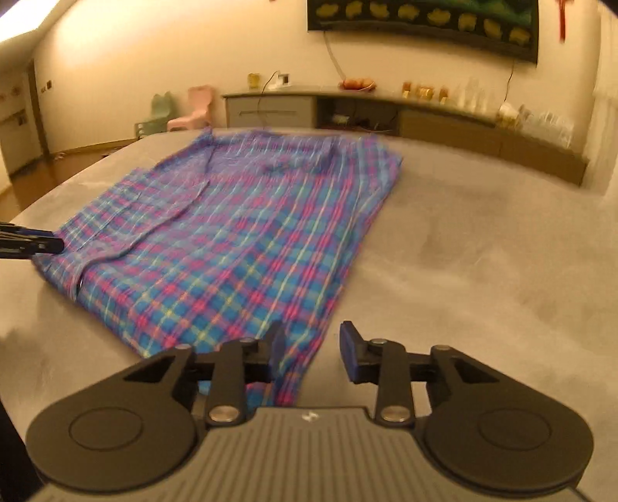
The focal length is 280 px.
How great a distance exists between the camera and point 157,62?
184.8cm

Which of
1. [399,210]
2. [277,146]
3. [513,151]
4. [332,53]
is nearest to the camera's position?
[399,210]

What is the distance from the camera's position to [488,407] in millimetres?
56

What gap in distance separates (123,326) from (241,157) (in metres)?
0.36

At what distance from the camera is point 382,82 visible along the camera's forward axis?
5.141 ft

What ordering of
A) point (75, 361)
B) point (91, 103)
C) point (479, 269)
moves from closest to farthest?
point (75, 361), point (479, 269), point (91, 103)

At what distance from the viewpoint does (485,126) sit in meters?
1.25

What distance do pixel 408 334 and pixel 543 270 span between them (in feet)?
0.65

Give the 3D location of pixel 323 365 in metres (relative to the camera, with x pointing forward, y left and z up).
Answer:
(0.159, -0.009, -0.057)

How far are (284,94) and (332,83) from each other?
1.343ft

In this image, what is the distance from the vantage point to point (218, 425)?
54 mm

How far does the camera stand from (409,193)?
363mm

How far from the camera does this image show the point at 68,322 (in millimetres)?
192

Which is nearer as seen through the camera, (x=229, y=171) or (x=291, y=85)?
(x=229, y=171)

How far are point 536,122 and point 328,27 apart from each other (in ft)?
4.77

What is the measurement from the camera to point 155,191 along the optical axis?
35.6 cm

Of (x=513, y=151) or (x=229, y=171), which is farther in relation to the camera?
(x=513, y=151)

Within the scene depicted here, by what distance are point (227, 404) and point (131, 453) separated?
0.03 metres

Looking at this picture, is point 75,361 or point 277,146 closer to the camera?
point 75,361

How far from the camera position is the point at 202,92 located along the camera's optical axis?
1.91m

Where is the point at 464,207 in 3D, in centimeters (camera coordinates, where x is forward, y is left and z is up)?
(34.0, -20.6, 7.6)

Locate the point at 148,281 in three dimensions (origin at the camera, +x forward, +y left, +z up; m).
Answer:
(0.203, 0.125, -0.013)

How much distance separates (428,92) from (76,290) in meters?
1.93
